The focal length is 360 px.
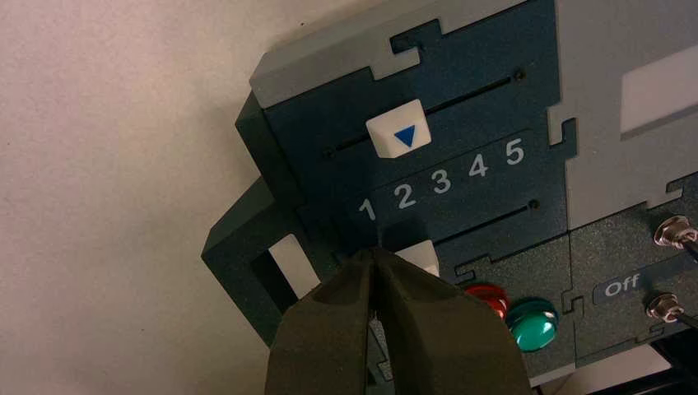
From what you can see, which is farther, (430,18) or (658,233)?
(658,233)

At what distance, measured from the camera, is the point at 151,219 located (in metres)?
0.22

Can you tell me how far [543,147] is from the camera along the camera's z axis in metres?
0.14

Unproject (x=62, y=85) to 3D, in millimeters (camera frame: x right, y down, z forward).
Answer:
(-145, -58, 179)

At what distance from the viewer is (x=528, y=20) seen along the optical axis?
0.370 ft

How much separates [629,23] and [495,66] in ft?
0.16

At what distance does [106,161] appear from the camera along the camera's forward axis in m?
0.20

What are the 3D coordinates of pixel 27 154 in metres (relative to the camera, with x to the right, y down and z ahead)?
(-0.174, -0.024, 0.192)

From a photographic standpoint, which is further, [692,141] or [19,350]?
[19,350]

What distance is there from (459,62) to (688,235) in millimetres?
140

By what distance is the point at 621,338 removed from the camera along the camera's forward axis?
20.2 cm

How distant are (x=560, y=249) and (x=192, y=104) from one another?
0.650ft

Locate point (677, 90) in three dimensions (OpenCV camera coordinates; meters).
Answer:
(0.125, -0.041, 0.134)

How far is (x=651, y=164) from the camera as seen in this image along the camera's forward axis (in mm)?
148

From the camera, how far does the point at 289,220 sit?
0.439 ft

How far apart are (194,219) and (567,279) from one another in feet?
0.69

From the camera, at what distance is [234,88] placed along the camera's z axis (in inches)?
7.53

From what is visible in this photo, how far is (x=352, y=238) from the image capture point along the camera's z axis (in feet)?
0.46

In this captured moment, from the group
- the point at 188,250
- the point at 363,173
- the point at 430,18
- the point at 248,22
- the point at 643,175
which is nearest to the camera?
the point at 430,18

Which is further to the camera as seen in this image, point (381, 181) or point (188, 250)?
point (188, 250)

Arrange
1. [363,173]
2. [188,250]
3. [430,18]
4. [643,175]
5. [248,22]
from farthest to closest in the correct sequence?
[188,250] → [248,22] → [643,175] → [363,173] → [430,18]

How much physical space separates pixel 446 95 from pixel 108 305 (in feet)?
0.85

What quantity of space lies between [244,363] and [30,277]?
160 mm
